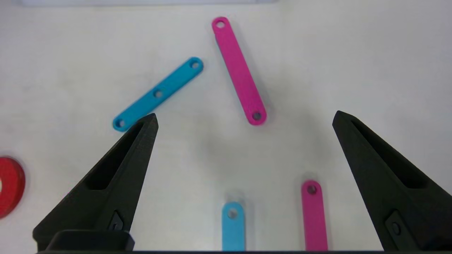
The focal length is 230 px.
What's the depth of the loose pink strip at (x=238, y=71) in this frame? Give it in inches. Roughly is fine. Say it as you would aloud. Nine inches
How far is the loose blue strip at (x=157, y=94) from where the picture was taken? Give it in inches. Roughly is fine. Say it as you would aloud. Ten inches
